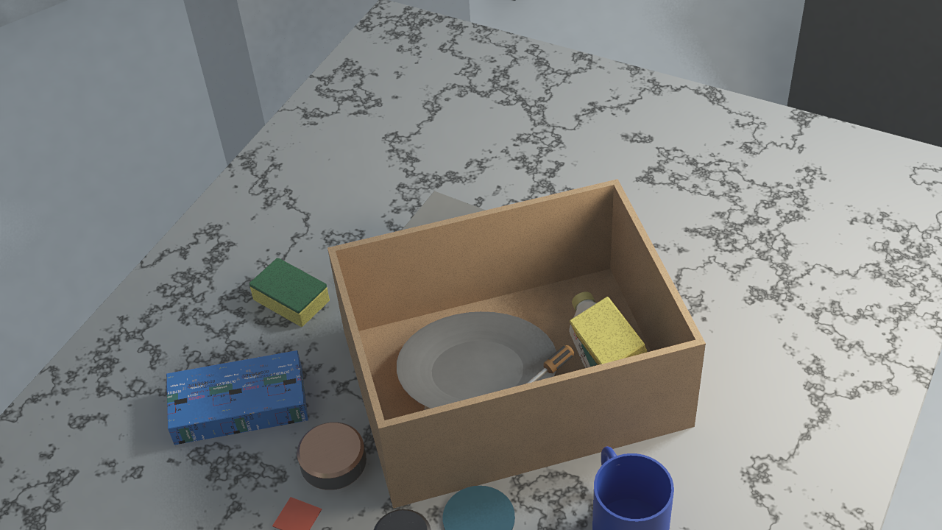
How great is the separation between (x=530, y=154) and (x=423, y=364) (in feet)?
1.543

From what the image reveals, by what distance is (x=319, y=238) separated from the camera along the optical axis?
188.4 centimetres

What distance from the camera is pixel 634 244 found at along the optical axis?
65.28 inches

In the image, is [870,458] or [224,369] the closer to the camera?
[870,458]

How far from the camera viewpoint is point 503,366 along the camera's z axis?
65.32 inches

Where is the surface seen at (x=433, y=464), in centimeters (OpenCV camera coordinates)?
(-4.6, 24.0, 151.5)

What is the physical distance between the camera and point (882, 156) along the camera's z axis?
1.940 meters

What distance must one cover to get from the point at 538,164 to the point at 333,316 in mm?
423

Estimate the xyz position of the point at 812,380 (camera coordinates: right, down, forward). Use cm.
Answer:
(45.0, 15.3, 165.8)

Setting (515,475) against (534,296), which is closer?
(515,475)

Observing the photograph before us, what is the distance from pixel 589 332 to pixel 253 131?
1.208m

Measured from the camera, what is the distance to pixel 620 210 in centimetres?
168.5

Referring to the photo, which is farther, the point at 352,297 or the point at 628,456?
the point at 352,297

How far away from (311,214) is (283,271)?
0.156 m

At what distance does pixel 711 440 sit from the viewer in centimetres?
160.2

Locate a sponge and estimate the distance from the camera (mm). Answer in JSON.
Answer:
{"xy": [606, 333], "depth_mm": 1589}

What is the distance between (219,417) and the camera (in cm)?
162.1

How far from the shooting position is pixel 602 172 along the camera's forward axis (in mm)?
1949
